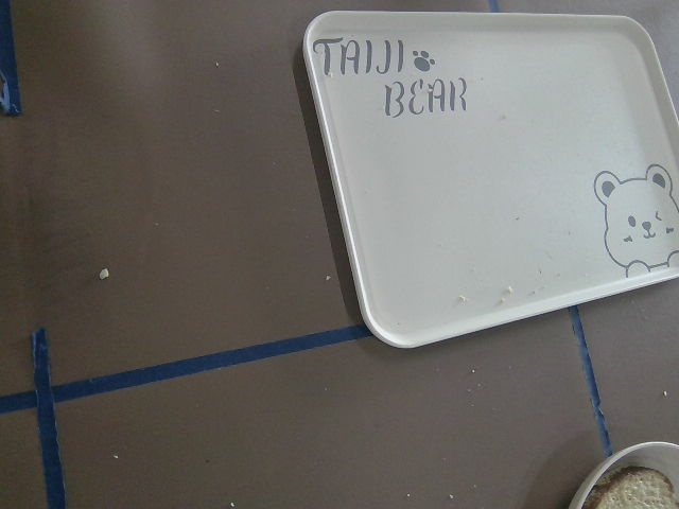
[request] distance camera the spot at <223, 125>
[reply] 0.353 m
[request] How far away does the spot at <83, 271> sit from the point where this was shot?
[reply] 0.307 m
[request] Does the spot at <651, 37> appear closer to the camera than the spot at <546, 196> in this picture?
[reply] No
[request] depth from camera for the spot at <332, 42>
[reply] 0.393 m
